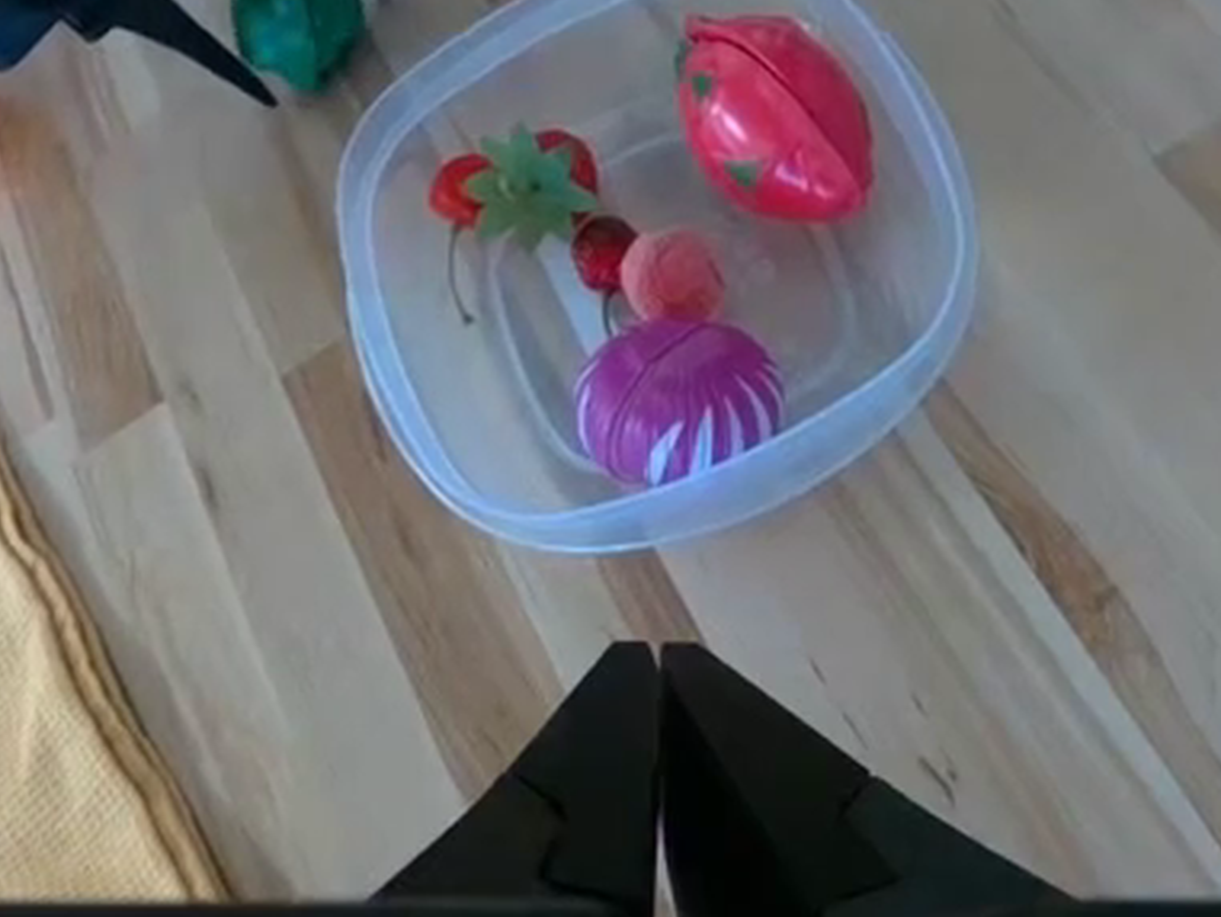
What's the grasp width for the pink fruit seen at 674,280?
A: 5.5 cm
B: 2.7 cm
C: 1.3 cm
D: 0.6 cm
B
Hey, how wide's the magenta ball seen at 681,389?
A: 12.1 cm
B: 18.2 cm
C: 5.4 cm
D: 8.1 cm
C
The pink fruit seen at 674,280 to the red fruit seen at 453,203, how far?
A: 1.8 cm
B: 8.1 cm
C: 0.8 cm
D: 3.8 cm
B
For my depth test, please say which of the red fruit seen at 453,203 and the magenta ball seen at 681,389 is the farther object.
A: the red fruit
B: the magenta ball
A
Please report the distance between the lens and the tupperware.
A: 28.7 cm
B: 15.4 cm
A
